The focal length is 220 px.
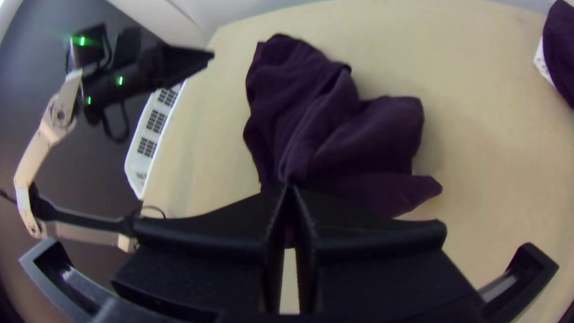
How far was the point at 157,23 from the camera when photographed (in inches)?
40.45

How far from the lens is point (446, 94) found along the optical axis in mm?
235

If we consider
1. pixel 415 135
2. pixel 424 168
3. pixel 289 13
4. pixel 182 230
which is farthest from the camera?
pixel 289 13

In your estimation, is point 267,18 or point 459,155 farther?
point 267,18

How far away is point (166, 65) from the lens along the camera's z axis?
22.0 centimetres

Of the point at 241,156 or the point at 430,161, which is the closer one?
the point at 430,161

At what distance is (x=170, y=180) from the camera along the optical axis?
551 millimetres

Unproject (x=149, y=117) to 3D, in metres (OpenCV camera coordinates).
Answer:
(-0.672, -0.191, 0.904)

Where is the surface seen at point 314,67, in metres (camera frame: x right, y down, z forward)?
(0.044, -0.151, 0.330)

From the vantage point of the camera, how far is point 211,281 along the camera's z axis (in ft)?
0.117

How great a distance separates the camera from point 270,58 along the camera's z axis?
38.2 cm

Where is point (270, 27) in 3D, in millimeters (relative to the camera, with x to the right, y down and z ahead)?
(-45, -343, 491)

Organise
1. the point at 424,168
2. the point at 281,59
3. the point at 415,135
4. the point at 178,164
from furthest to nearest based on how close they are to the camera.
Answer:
the point at 178,164 → the point at 281,59 → the point at 424,168 → the point at 415,135

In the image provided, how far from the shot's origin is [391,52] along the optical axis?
294mm

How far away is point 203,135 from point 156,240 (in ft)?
1.667

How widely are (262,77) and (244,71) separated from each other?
0.545ft

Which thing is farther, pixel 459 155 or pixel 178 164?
pixel 178 164

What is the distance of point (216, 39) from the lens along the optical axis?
25.60 inches

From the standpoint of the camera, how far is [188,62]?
0.770ft

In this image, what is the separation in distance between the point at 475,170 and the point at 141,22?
180.4 centimetres

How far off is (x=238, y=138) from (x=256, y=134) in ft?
0.318

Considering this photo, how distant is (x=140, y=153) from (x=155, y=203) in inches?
19.13

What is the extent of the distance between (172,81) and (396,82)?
31.4 centimetres
